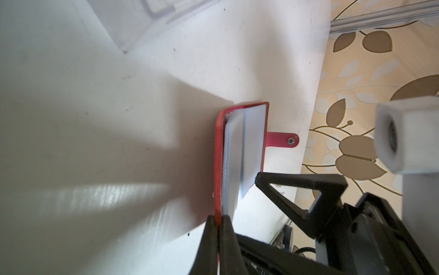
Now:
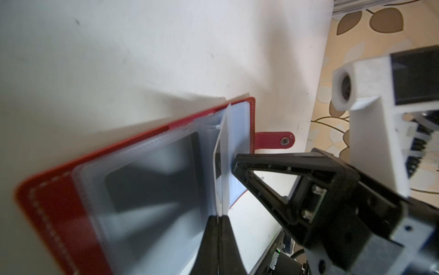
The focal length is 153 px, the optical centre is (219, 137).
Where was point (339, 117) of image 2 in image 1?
[336, 126]
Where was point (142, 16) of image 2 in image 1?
[207, 44]
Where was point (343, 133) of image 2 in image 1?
[339, 142]
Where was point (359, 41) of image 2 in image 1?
[353, 58]
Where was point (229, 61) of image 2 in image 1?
[251, 73]
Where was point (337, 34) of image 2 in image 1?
[334, 51]
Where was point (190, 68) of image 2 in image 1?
[228, 78]
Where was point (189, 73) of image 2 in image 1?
[227, 81]
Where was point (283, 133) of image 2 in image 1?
[290, 134]
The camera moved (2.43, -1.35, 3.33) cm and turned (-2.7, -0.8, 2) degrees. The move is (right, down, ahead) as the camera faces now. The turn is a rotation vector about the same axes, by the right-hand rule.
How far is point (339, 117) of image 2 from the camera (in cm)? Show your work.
In image 1: (336, 126)
Lens distortion: small
Corrected for the turn = (336, 126) rotated by (2.7, 0.8, -2) degrees = (339, 114)
Parallax in y = 114 - 117 = -3 px, too small to triangulate
Depth by eye ≈ 56.5 cm
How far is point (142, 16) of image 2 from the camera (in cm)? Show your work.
In image 1: (207, 44)
Lens distortion: small, but non-square pixels can throw off triangulation
Depth by eye ≈ 6.5 cm
